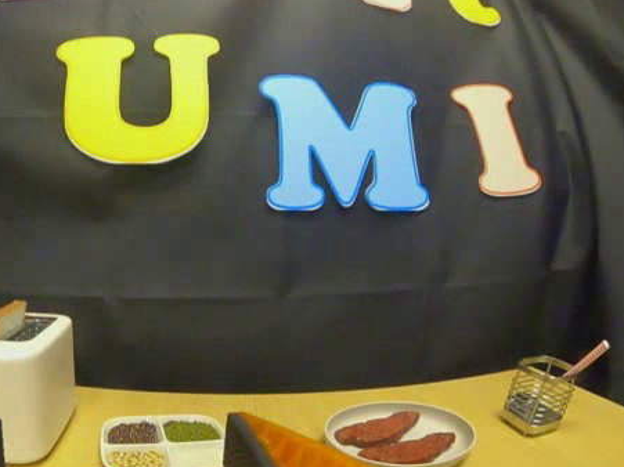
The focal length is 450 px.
**Question:** Depth estimate for the spot at [101, 379], please. (in cm) Round it.
**Answer:** 70

**Question:** Tell me the distance between the spot at [89, 141] and the spot at [71, 31]. (in cm) Round it.
**Answer:** 29

**Question:** Depth of the spot at [89, 141] from the viewer? (in cm) Round it.
**Answer:** 72

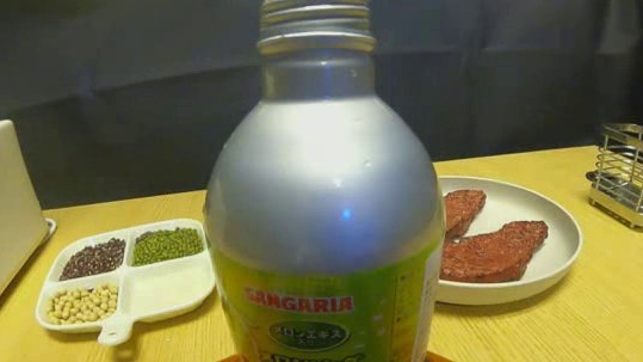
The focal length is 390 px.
**Question:** Depth estimate for the spot at [447, 41], please. (in cm) Round it.
**Answer:** 61

**Question:** Tell me the distance between the spot at [579, 83] and the bottle at [326, 238]. (in cm) Round it.
**Answer:** 86

**Question:** Depth of the spot at [81, 287] from the viewer? (in cm) Round it.
**Answer:** 27

